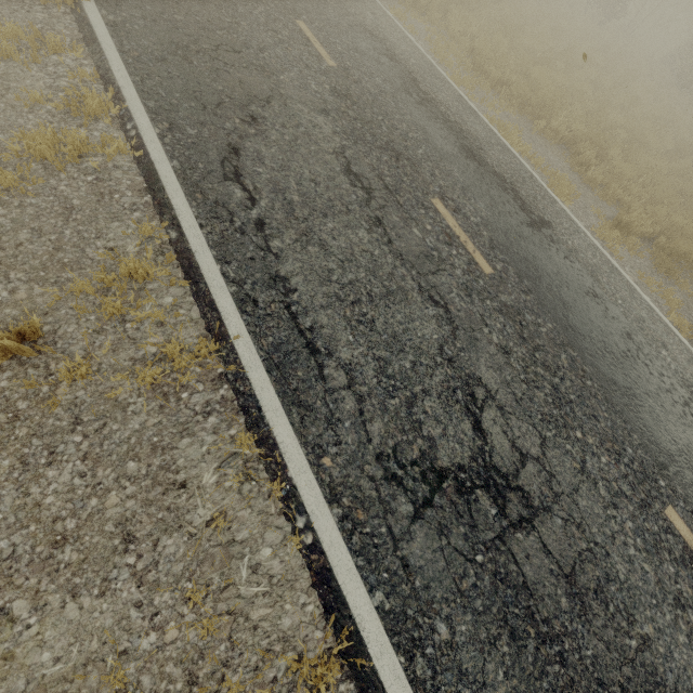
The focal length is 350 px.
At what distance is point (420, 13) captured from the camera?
10.7 meters

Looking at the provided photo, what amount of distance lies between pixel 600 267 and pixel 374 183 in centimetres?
454

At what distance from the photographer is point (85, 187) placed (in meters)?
3.78

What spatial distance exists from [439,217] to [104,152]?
173 inches

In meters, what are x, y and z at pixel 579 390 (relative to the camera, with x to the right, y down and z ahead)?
(2.99, 0.56, 4.45)

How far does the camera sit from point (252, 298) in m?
3.61

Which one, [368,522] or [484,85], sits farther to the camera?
[484,85]

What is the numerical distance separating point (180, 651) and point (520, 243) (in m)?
6.43

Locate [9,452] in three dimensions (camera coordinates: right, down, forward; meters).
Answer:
(-2.45, 0.77, 2.52)

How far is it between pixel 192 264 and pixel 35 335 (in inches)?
56.7

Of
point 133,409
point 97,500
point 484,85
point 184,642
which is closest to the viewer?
point 184,642

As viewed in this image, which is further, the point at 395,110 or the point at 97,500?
the point at 395,110

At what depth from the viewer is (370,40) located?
7727mm

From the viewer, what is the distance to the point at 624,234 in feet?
25.5

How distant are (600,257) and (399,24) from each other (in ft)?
26.4

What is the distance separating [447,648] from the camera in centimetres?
268

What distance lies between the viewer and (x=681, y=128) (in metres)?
14.5

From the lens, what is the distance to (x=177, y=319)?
338 centimetres

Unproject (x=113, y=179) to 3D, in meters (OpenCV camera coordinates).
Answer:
(-2.64, -1.89, 3.92)

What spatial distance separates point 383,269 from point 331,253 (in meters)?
0.68

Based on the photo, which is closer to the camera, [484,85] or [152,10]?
[152,10]

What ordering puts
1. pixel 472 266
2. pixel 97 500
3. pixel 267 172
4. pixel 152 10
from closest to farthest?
pixel 97 500, pixel 267 172, pixel 472 266, pixel 152 10

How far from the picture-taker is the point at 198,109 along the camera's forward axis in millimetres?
4707
